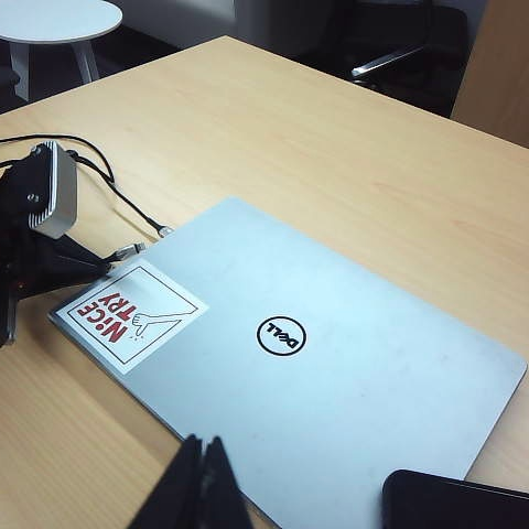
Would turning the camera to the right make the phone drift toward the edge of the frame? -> no
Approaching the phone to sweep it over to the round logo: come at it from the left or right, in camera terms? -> right
